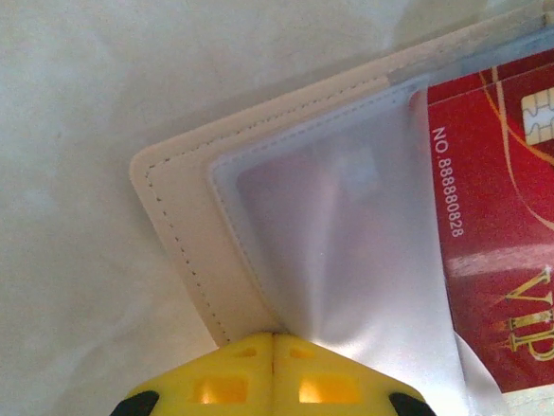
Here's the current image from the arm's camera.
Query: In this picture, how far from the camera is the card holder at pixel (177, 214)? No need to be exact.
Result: 79 millimeters
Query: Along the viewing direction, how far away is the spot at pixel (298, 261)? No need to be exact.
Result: 87 millimeters
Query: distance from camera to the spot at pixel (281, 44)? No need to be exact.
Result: 78 millimeters
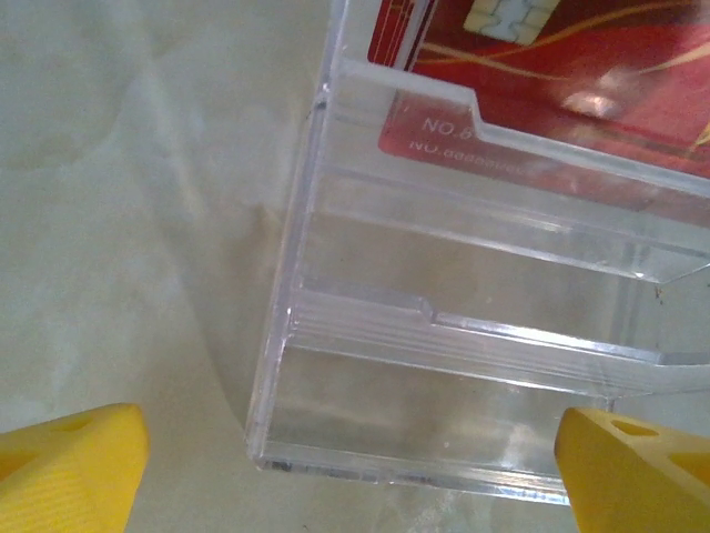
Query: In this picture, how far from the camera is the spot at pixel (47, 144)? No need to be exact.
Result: 112 millimeters
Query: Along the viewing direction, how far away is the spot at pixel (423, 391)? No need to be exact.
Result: 125 millimeters
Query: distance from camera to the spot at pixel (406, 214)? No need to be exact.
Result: 122 millimeters
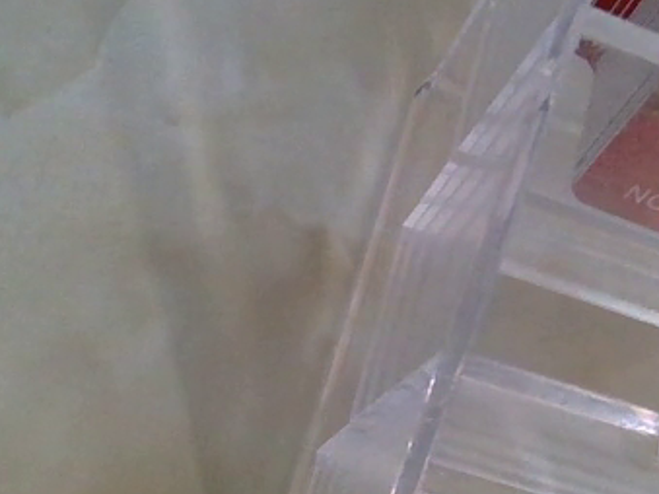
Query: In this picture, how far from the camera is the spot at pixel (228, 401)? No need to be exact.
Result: 117 millimeters
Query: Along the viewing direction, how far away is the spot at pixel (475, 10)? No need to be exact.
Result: 129 millimeters
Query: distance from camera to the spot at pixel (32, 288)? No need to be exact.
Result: 115 millimeters
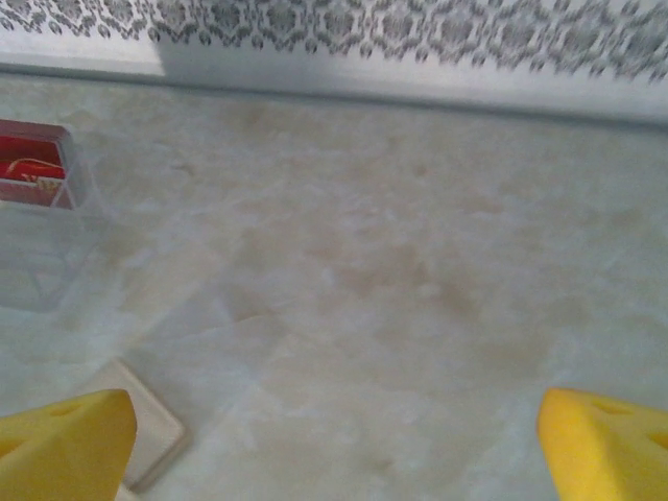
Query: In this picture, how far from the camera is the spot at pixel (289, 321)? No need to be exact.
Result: 306 millimeters
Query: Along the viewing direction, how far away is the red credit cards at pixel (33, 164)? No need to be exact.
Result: 310 millimeters
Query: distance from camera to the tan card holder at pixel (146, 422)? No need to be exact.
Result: 247 millimeters
